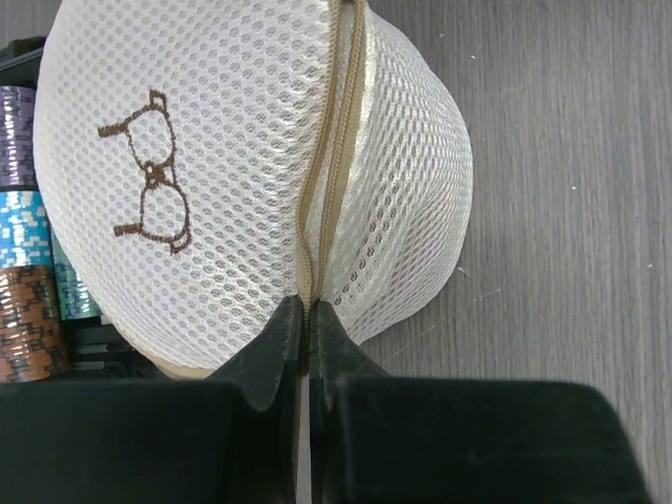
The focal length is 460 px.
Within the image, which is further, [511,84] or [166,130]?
[511,84]

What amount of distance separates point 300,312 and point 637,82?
0.224 m

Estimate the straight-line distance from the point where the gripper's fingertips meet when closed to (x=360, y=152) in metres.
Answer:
0.054

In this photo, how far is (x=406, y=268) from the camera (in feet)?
0.568

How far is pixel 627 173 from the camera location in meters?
0.240

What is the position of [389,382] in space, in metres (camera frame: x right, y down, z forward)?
(0.004, 0.010, 0.035)

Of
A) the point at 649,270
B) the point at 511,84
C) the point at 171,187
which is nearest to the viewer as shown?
the point at 171,187

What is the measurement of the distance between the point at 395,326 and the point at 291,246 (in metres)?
0.151

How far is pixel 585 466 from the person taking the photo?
1.24 inches

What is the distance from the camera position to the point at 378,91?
131 mm

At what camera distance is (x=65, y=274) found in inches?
10.73

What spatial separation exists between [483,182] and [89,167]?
0.657ft

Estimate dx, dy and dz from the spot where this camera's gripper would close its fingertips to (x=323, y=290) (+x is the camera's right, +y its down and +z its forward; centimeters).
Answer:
(0.7, -0.7, -1.0)

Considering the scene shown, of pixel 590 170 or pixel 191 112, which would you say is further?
pixel 590 170

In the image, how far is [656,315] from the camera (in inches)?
9.21

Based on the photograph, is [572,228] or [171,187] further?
[572,228]

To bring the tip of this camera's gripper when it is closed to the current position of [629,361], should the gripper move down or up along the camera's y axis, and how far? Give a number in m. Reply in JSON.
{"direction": "down", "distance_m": 0.037}

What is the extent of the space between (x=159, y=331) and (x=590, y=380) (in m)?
0.216

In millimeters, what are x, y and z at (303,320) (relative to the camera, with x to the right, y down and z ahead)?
(-9, 19, 123)

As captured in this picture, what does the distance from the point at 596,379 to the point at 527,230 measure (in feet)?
0.279

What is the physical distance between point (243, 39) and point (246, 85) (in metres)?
0.014

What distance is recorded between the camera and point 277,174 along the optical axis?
13.6 centimetres

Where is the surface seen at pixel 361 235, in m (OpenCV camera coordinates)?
(0.008, -0.005, 0.142)

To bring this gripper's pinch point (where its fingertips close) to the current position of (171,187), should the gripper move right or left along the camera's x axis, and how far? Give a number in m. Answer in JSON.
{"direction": "left", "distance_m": 0.046}

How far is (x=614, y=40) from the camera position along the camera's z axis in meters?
0.243

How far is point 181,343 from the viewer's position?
16.8 cm

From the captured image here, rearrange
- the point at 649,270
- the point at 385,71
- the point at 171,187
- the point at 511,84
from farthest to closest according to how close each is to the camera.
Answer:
the point at 511,84, the point at 649,270, the point at 171,187, the point at 385,71
